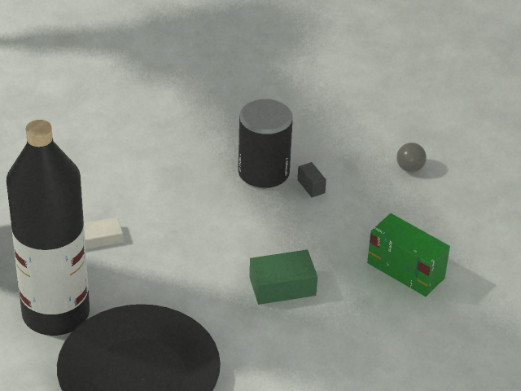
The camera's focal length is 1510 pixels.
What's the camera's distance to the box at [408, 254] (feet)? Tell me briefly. It's 6.5 ft away.
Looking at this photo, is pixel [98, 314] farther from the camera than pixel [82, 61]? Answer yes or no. No
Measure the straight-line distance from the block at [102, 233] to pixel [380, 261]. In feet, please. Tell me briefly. My estimate is 1.2 ft.
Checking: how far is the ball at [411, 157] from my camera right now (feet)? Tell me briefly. The depth is 7.0 ft.
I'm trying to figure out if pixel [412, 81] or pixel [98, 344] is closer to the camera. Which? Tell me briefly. Pixel [98, 344] is closer to the camera.
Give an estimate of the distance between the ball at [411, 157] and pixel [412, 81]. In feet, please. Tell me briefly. Approximately 0.7 ft.
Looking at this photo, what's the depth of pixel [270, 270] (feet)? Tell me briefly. Close to 6.5 ft.
